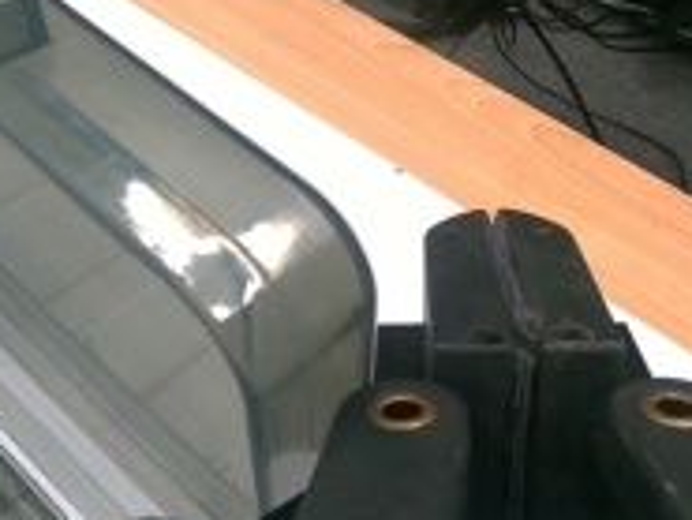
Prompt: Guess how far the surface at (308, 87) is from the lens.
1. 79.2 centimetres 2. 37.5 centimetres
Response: 2

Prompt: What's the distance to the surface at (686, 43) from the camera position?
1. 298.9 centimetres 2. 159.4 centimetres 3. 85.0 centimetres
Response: 2

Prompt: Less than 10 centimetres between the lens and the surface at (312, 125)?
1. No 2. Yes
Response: 1

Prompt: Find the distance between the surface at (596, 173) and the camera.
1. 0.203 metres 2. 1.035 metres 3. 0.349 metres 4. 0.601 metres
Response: 3

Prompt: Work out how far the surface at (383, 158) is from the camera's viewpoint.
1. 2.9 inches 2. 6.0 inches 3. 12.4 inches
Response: 3

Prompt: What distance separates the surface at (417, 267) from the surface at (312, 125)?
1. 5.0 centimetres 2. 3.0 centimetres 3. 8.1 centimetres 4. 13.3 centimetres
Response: 3

